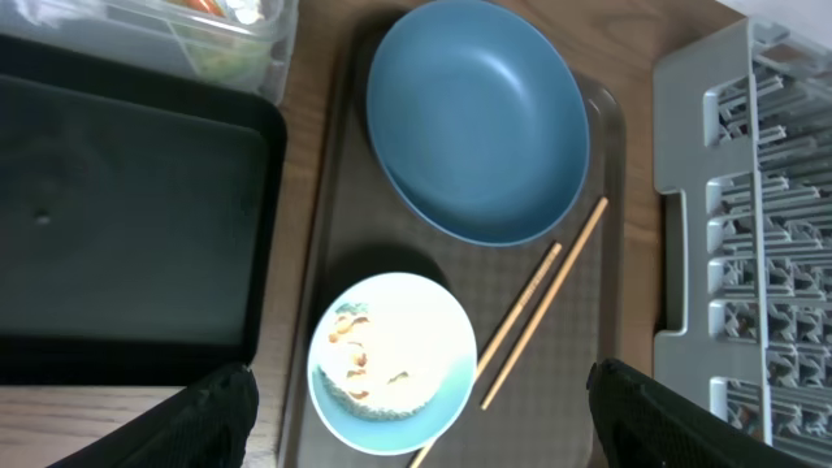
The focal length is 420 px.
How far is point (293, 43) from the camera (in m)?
0.330
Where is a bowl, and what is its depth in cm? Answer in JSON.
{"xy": [403, 294], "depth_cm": 31.4}
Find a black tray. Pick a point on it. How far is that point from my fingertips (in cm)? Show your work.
Where the fingertips would meet: pixel (415, 384), depth ≈ 9.5 cm
Black tray: pixel (143, 150), depth ≈ 28.2 cm
Forward = object depth − fingertip depth = 28.2 − 9.5 = 18.7 cm
Right of the fingertips ≈ -18.5 cm
Down from the fingertips ≈ -9.1 cm
Distance = √(forward² + right² + down²) = √(18.7² + (-18.5)² + (-9.1)²) = 27.8 cm
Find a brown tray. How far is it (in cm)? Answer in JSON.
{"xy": [373, 239], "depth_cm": 33.6}
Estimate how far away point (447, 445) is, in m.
0.341
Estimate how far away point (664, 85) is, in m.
0.478
